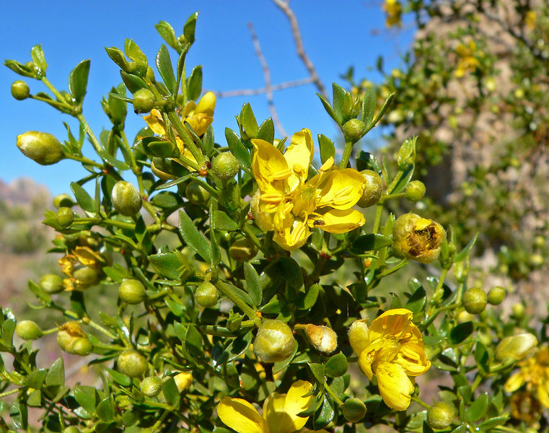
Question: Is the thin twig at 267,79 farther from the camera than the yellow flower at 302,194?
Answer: Yes

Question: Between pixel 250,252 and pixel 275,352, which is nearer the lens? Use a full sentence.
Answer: Between pixel 275,352 and pixel 250,252, the lens is nearest to pixel 275,352.

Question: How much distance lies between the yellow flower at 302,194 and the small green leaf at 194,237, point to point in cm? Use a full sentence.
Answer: The estimated distance from the small green leaf at 194,237 to the yellow flower at 302,194 is 2.3 cm.

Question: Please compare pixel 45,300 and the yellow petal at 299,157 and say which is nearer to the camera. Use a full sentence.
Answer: Pixel 45,300 and the yellow petal at 299,157 differ in depth, and the closer of them is the yellow petal at 299,157.

